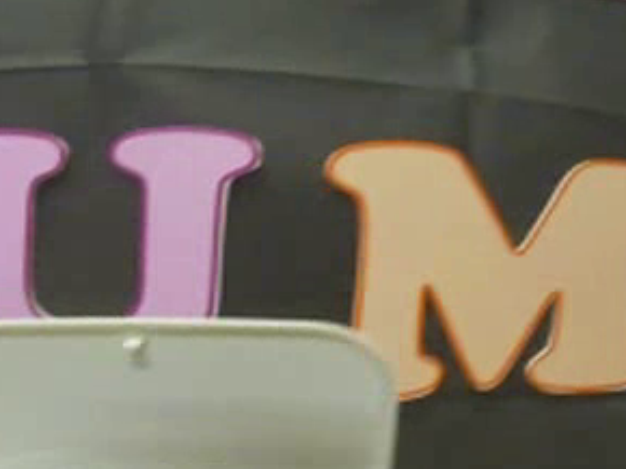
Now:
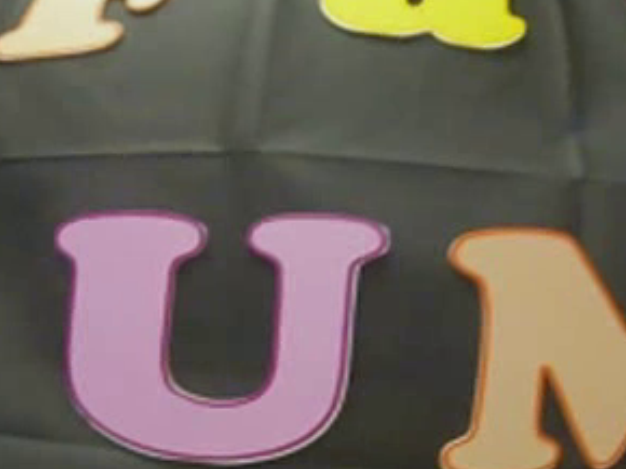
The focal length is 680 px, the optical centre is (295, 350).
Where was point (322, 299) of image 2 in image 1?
[190, 216]
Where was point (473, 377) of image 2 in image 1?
[351, 295]
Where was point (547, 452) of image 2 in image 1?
[428, 373]
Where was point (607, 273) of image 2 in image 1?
[494, 189]
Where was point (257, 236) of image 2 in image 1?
[122, 152]
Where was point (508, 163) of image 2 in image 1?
[393, 74]
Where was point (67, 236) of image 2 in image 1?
out of view
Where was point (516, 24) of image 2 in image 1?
out of view
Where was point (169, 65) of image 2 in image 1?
out of view
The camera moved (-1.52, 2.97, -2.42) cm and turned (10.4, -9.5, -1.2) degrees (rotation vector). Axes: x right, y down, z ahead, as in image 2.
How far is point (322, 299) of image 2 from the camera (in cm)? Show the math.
Match in image 1: (190, 216)
Lens distortion: too large to triangulate
Depth ~ 61.4 cm
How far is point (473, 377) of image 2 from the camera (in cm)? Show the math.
Match in image 1: (351, 295)
Lens distortion: too large to triangulate
Depth ~ 60.1 cm
